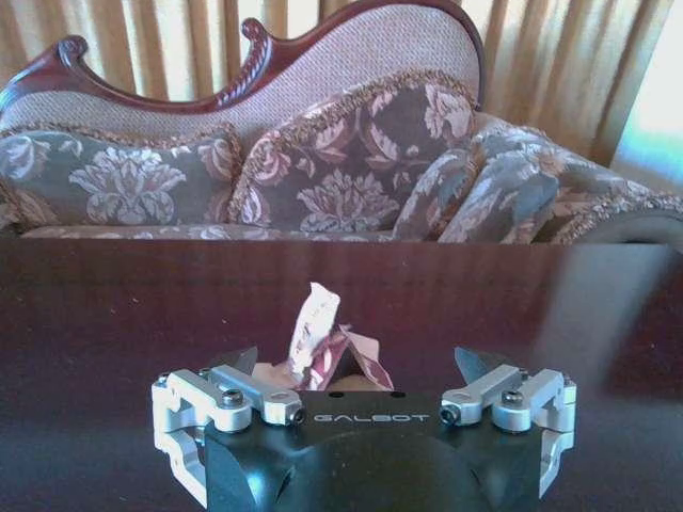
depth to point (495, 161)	95 centimetres
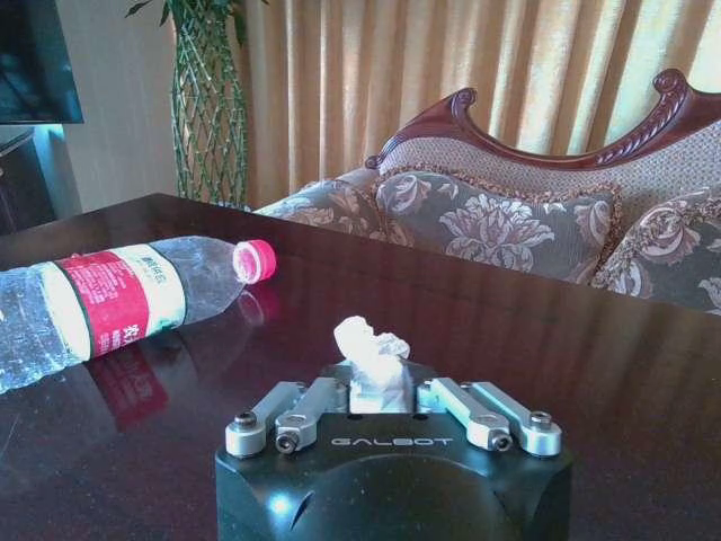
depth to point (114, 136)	232 centimetres
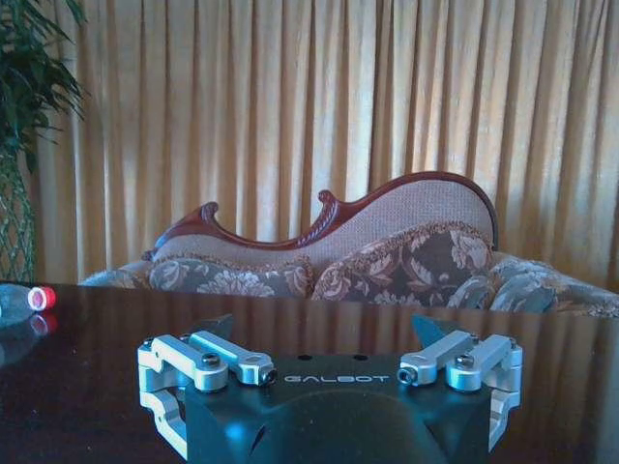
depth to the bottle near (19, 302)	51 centimetres
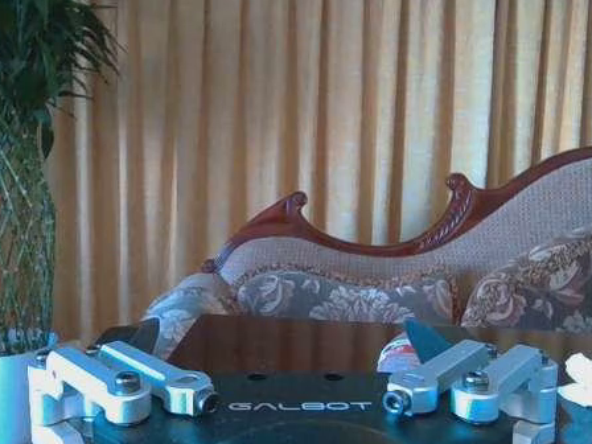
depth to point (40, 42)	163 centimetres
